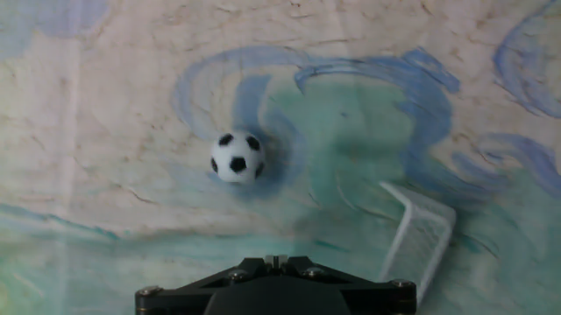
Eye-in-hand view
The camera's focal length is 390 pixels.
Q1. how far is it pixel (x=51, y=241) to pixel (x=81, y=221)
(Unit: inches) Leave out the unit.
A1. 1.0

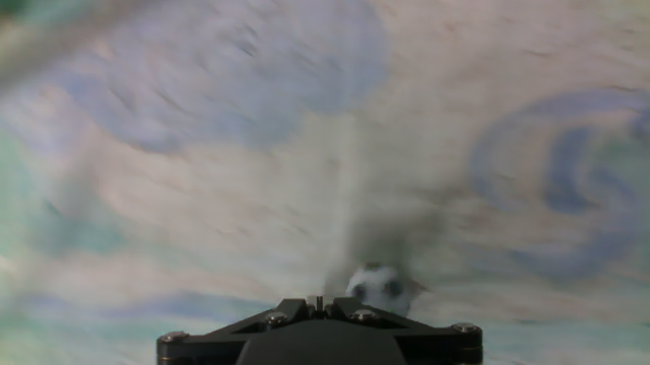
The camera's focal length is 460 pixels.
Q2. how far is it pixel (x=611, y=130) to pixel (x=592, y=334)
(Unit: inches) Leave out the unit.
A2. 4.8

